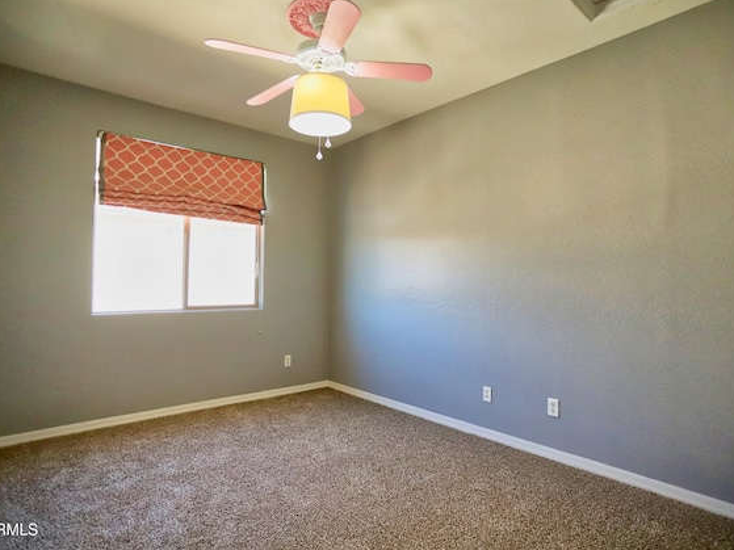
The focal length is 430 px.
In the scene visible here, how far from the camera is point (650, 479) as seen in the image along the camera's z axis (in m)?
2.32

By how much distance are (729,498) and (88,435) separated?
388 centimetres

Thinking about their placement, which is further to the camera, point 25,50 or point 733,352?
point 25,50

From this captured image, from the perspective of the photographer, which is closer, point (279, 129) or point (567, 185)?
point (567, 185)

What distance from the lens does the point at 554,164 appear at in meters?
2.77

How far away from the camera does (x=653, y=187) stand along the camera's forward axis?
234 centimetres

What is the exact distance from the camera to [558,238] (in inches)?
108

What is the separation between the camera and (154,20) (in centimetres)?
232

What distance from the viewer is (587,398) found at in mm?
2587

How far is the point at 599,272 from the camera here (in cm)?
256

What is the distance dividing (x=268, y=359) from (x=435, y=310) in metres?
1.73

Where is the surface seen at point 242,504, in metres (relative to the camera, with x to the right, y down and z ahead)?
(-0.63, 1.15, 2.13)

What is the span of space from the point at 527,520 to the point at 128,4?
10.7 ft

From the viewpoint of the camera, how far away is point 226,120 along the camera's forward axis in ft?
12.5

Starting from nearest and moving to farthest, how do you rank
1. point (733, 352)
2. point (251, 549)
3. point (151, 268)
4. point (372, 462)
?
point (251, 549), point (733, 352), point (372, 462), point (151, 268)

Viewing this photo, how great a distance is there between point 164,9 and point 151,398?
2.78 m

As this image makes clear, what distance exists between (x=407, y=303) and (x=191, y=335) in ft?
6.24

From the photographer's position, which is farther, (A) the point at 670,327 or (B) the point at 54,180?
(B) the point at 54,180

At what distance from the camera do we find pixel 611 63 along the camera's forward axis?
8.29ft

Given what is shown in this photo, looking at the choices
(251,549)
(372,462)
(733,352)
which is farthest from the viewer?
(372,462)

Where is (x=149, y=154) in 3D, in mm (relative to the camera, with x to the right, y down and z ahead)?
(-1760, -975, 3426)

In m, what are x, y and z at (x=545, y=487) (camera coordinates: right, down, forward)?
(0.98, 1.17, 2.34)

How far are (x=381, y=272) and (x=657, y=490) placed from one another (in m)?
2.51
